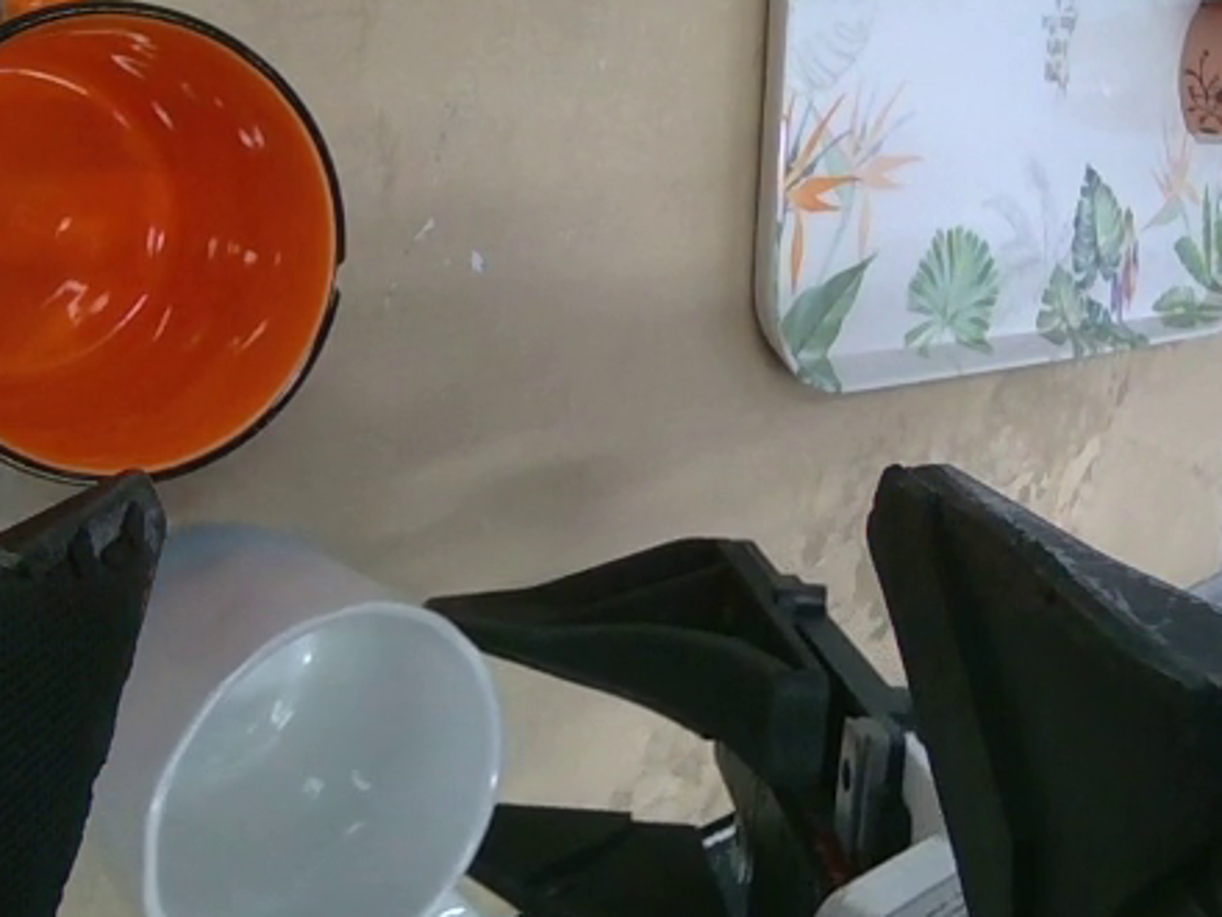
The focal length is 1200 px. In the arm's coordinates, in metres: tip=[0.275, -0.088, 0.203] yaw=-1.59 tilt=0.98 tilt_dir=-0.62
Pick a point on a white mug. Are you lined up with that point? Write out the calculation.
White mug: pixel (298, 768)
Spot straight below the gripper: (73, 349)
Error right in the image ≈ 0.034 m
Error up in the image ≈ -0.097 m
Image right, in the arm's axes = (cos(yaw), sin(yaw)) = (cos(-1.59), sin(-1.59)) = (-0.019, -1.000)
Image up, in the arm's axes = (-sin(yaw), cos(yaw)) = (1.000, -0.019)
Move = error right * image right + error up * image up = 0.034 * (-0.019, -1.000) + (-0.097) * (1.000, -0.019) = (-0.098, -0.032) m
New position = tip + move = (0.275, -0.088) + (-0.098, -0.032) = (0.177, -0.120) m
Length of the move = sqrt((-0.098)^2 + (-0.032)^2) = 0.103 m
Lined up (within 0.02 m)? 0.103 >= 0.02, so no
